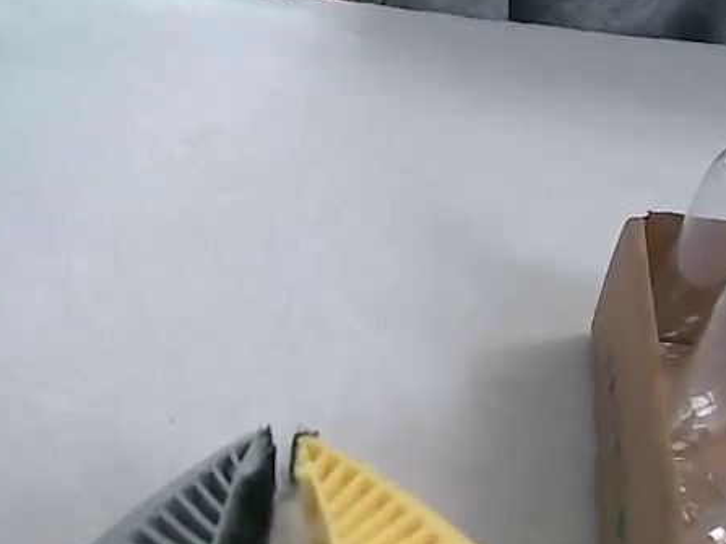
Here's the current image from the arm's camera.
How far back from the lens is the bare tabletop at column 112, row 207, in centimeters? about 38.3 cm
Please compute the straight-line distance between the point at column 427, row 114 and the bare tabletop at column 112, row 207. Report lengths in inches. about 7.4 in
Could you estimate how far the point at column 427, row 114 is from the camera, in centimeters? about 44.0 cm
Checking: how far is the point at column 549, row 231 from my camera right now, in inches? about 14.4 in
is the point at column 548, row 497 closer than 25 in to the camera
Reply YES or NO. YES
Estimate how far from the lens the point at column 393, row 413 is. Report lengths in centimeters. about 29.3 cm
